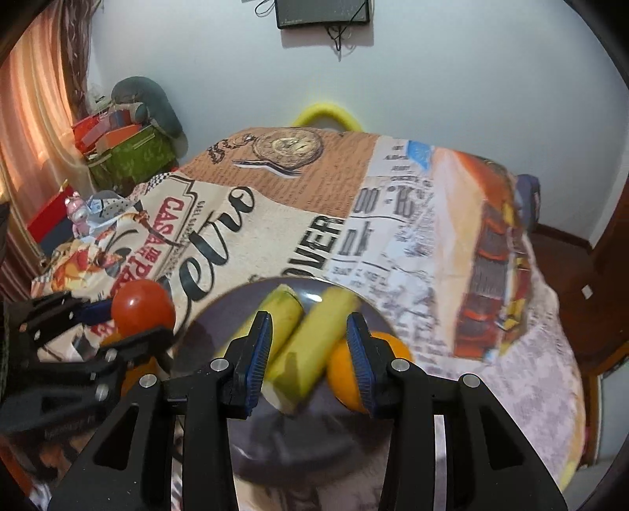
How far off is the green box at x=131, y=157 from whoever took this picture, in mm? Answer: 991 millimeters.
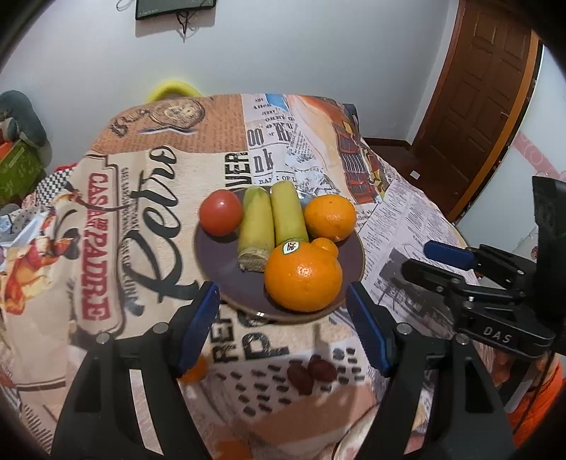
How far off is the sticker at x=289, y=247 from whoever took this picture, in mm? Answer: 171 millimeters.
